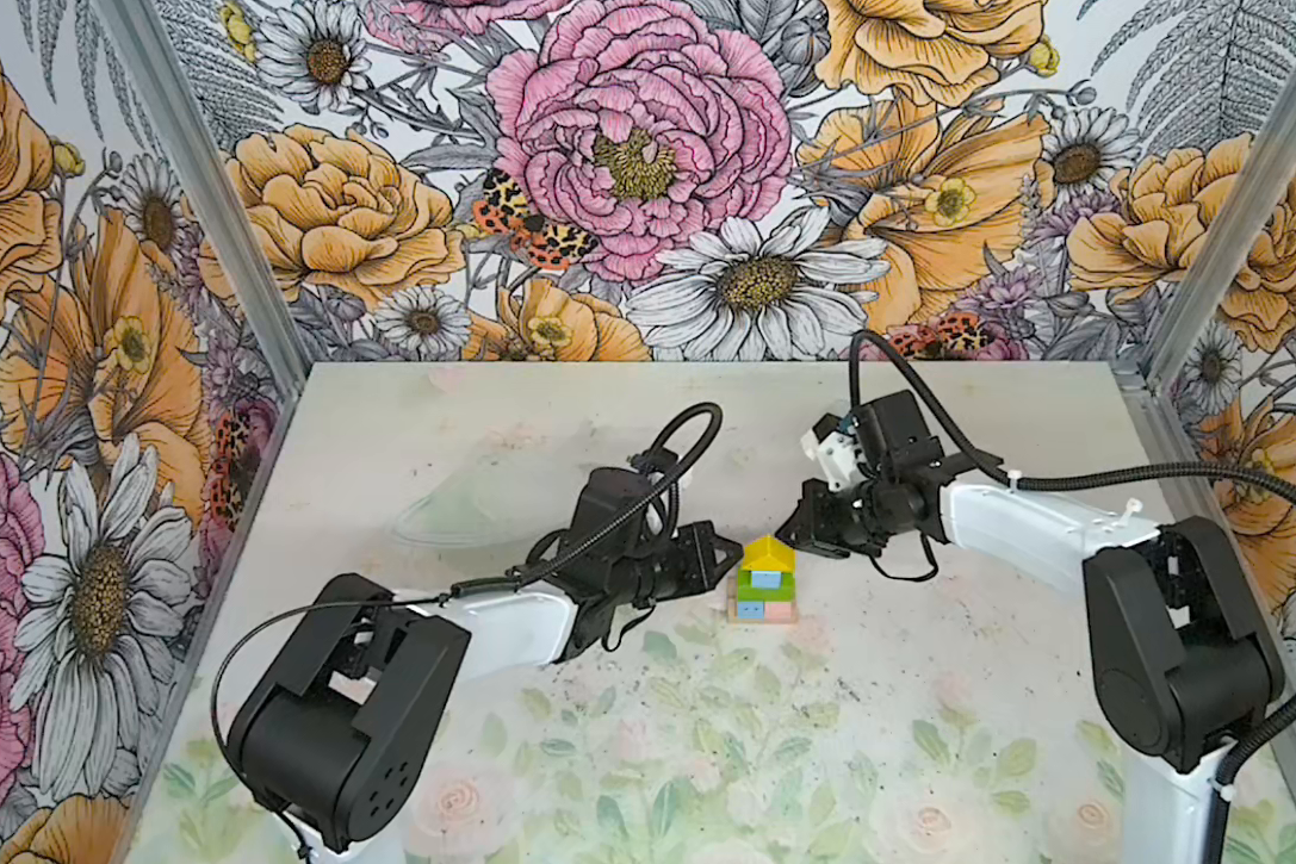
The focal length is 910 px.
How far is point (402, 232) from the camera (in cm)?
109.9
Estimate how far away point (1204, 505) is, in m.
1.159
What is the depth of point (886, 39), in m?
0.935
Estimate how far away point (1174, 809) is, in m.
0.573
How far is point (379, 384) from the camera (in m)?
1.220
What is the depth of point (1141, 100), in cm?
98.9
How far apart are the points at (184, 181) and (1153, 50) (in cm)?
104.7
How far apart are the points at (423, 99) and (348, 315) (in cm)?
34.2
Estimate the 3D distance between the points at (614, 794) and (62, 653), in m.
0.512
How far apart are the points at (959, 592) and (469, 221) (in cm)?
71.8
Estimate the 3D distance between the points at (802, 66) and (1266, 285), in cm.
60.5
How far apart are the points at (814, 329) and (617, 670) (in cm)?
54.3
